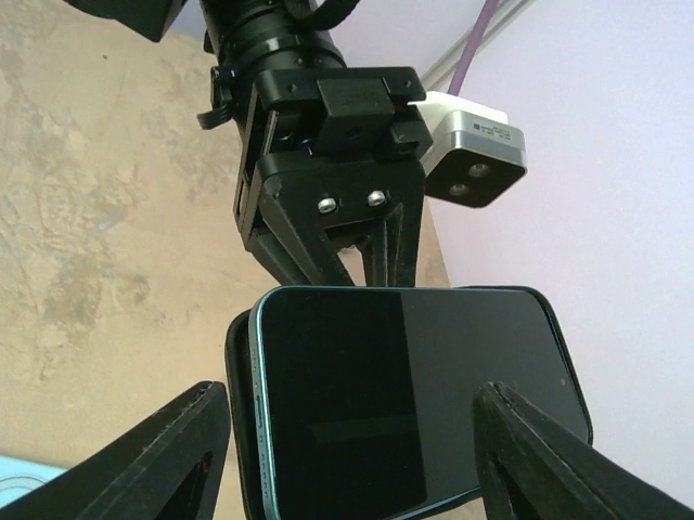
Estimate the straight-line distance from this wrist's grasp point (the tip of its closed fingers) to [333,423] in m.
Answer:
0.029

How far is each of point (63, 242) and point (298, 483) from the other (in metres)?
0.383

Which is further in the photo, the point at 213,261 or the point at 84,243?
the point at 213,261

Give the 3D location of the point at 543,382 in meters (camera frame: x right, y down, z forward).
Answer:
(0.083, 0.053, 0.178)

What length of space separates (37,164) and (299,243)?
0.389 metres

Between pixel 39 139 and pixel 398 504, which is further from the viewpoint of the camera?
pixel 39 139

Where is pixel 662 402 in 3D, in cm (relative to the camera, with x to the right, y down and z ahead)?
(34.1, 15.7, 45.4)

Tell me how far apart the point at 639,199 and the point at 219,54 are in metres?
0.503

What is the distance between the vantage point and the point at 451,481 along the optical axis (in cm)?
13.4

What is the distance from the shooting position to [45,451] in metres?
0.322

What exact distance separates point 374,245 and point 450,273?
55.9 cm

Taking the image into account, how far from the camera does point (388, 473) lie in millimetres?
124

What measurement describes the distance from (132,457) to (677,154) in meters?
0.590

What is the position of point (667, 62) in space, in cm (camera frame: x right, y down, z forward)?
(37.2, -22.7, 48.8)

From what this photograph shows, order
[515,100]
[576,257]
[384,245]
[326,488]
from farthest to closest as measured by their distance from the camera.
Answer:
[515,100]
[576,257]
[384,245]
[326,488]

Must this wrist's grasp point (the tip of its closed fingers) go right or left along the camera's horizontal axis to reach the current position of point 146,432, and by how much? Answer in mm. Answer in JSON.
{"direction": "left", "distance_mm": 33}

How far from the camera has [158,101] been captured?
0.520m

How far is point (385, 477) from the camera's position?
12.3cm

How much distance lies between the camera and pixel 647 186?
0.490 meters

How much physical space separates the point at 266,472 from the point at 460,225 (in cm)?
64.9

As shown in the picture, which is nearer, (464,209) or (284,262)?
(284,262)

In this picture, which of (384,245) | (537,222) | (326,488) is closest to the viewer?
(326,488)

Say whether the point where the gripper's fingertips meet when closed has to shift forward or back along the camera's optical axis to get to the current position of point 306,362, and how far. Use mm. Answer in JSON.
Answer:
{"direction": "forward", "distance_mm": 28}

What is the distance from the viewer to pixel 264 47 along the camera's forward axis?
17.7cm

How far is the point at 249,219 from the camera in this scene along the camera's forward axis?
180 mm

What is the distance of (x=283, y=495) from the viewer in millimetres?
108

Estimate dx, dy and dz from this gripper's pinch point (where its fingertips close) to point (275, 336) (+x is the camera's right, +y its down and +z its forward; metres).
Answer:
(-0.021, -0.011, 0.026)
